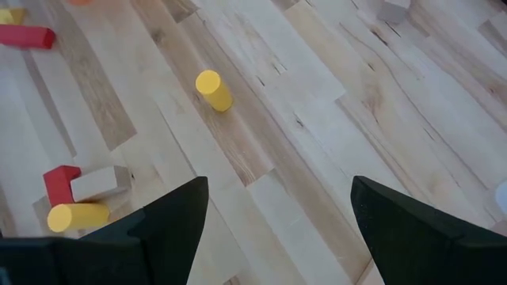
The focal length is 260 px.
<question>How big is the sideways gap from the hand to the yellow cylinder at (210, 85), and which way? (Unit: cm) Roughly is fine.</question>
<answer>left 6 centimeters</answer>
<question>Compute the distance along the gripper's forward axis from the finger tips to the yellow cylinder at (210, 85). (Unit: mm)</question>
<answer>198 millimeters</answer>
